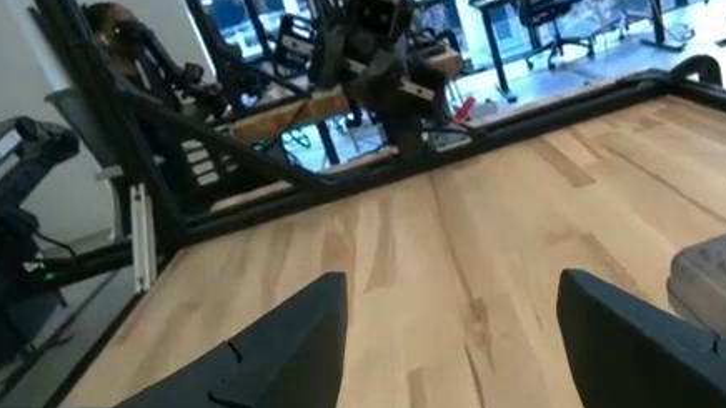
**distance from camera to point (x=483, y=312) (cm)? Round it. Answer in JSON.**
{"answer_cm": 40}

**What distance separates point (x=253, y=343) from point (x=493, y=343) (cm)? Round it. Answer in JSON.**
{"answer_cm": 32}

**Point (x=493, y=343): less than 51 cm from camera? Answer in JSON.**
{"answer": true}

